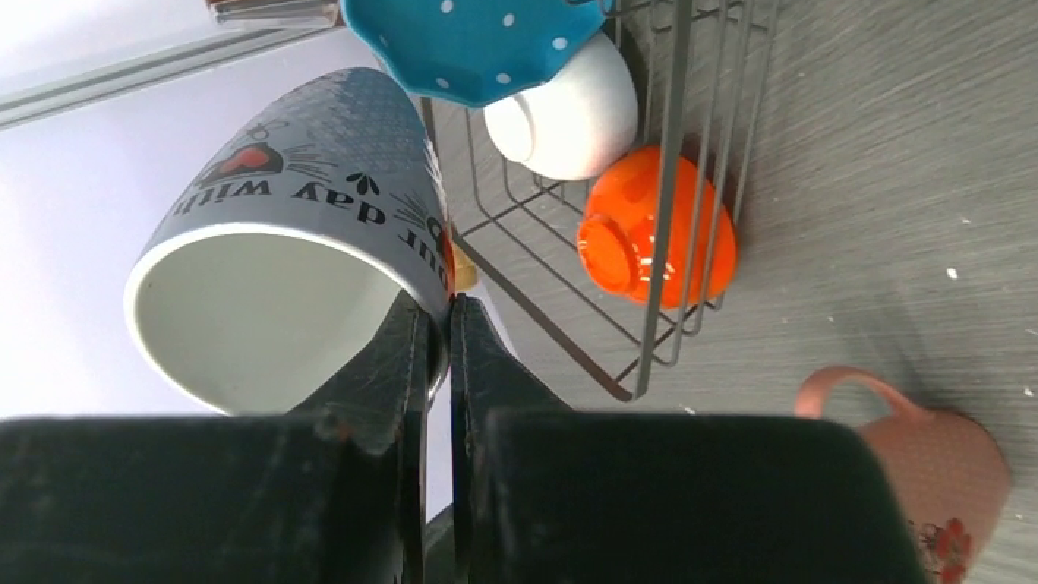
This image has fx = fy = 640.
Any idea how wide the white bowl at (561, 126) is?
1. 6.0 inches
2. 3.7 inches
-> 2
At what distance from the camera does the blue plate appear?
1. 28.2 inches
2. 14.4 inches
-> 2
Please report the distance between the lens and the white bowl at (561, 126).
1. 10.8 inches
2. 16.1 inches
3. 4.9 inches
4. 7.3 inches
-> 2
